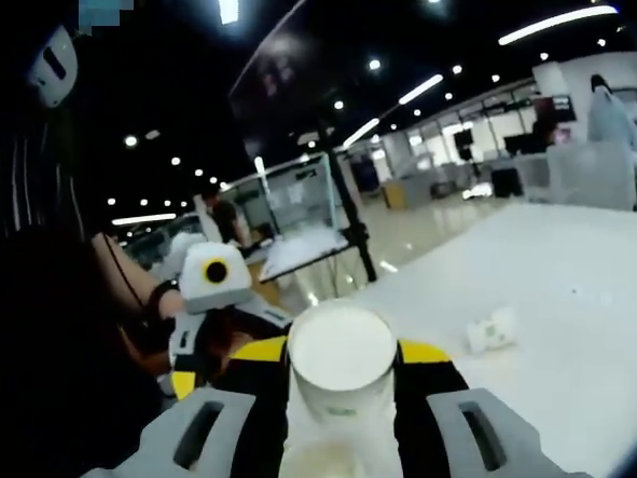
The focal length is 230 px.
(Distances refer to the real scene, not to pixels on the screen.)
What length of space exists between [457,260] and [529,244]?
0.24 meters

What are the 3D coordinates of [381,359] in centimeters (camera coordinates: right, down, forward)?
(2.6, 5.3, 8.7)

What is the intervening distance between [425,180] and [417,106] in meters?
1.90

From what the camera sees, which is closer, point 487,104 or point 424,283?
point 424,283

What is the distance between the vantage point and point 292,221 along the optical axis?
568.1cm

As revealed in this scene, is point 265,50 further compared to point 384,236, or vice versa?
point 384,236

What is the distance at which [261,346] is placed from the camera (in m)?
0.09

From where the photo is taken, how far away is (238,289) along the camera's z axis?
221mm

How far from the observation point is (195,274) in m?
0.20

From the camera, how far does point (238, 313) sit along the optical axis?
22.4 cm

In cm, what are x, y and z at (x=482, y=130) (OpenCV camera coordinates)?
(366.7, -252.9, 379.4)

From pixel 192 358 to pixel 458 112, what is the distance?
5992mm

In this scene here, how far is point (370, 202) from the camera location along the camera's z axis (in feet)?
17.11

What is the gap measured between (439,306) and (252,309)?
38.7 cm

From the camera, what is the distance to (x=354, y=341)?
97mm

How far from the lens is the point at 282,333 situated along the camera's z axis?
0.21 m
